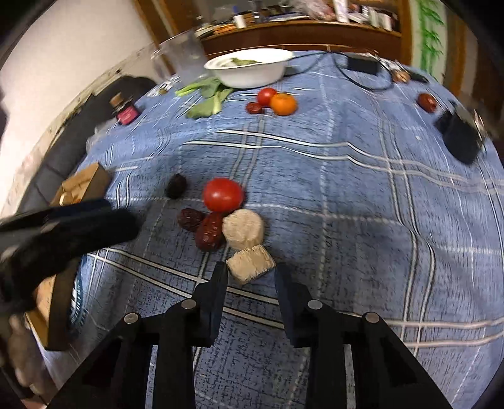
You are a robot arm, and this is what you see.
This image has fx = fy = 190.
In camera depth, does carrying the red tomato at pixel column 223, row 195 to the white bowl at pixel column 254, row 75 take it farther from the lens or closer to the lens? Farther.
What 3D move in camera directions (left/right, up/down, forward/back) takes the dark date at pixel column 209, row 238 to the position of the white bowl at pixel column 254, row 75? Right by 3.8 cm, up by 23.4 cm and forward by 10.2 cm.
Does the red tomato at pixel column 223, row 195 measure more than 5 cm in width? Nope.
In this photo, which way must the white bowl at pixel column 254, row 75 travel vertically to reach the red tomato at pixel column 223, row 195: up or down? Down.
